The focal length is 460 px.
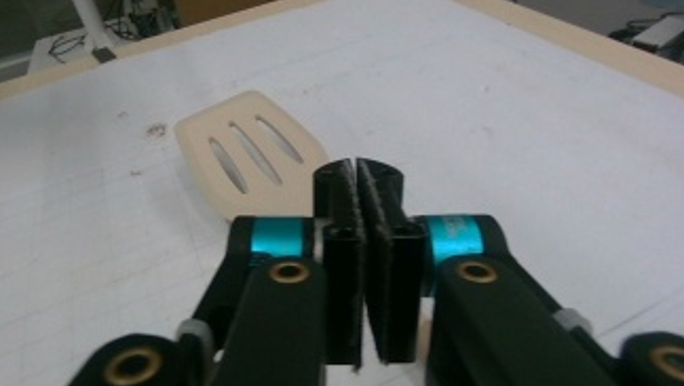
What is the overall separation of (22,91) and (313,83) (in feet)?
1.13

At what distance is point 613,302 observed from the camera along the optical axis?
21.3cm

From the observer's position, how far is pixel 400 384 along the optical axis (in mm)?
192

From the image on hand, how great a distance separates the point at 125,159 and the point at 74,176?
1.51 inches

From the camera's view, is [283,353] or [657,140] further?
[657,140]

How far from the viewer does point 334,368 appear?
200 mm

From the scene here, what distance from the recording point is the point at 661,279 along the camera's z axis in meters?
0.22

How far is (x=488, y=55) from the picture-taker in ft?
1.31

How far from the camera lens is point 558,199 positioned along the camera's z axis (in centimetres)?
26.4

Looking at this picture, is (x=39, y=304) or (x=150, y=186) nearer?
(x=39, y=304)

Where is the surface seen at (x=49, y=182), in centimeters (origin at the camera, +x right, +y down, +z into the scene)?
(-22.0, -0.8, 32.6)

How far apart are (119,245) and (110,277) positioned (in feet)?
0.08

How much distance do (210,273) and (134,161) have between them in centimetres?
14.1

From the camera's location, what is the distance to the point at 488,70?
0.38 metres

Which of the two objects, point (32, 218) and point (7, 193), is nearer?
point (32, 218)

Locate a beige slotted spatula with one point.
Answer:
(250, 152)

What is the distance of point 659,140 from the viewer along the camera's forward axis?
0.29m

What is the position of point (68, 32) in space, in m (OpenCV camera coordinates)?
(-1.385, -0.814, 2.190)
